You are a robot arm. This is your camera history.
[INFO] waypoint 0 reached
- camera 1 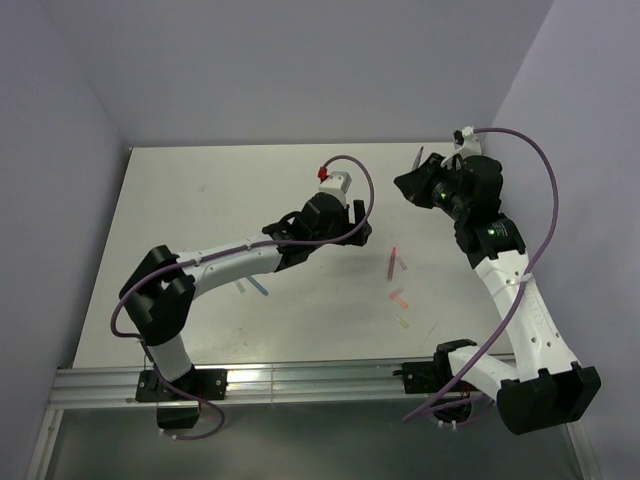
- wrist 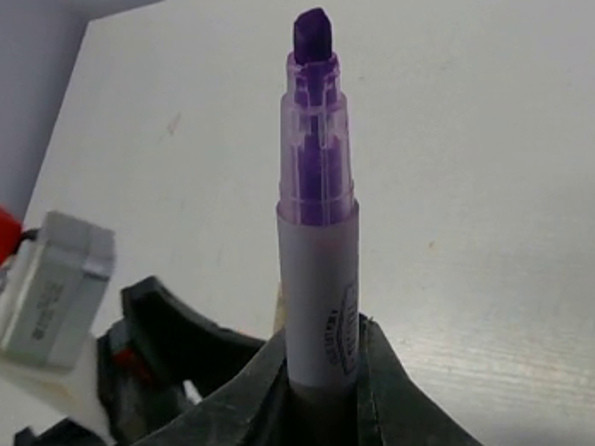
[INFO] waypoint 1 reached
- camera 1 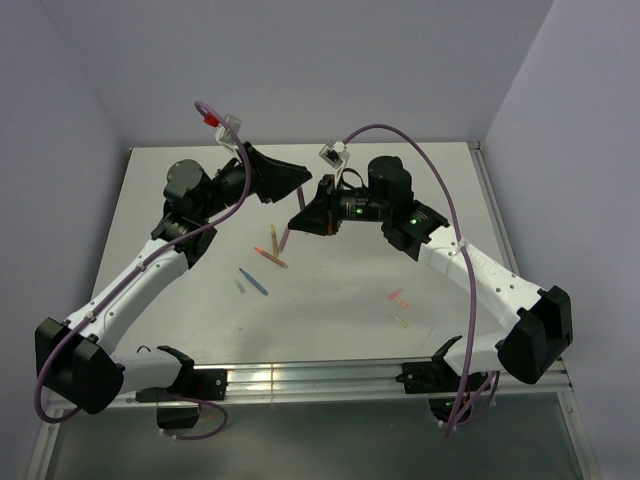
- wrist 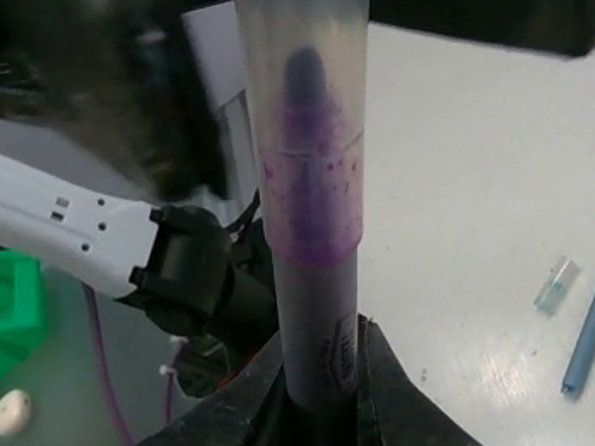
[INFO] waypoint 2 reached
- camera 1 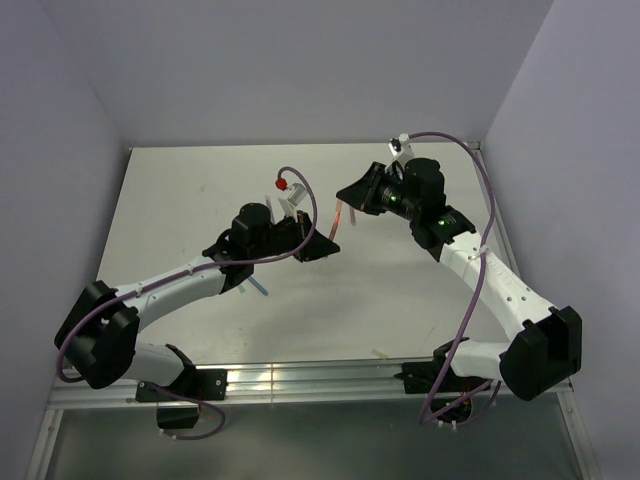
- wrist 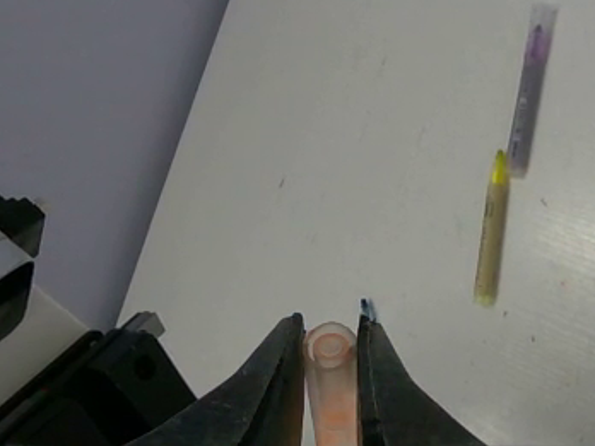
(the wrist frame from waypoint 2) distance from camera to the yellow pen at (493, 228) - 43.9 centimetres
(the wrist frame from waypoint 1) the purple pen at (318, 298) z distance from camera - 8.8 centimetres
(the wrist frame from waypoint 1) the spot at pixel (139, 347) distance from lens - 70.2 centimetres
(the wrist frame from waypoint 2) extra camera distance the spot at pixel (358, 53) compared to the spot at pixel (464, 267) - 14.3 centimetres
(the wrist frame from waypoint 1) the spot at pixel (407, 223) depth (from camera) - 55.7 centimetres
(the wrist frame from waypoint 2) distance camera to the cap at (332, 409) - 15.0 centimetres
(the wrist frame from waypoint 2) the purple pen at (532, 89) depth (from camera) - 44.6 centimetres
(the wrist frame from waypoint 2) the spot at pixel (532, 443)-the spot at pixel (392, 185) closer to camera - The spot at pixel (532, 443)
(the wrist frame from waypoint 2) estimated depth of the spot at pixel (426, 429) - 8.4 centimetres
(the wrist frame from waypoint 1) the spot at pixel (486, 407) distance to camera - 44.1 centimetres
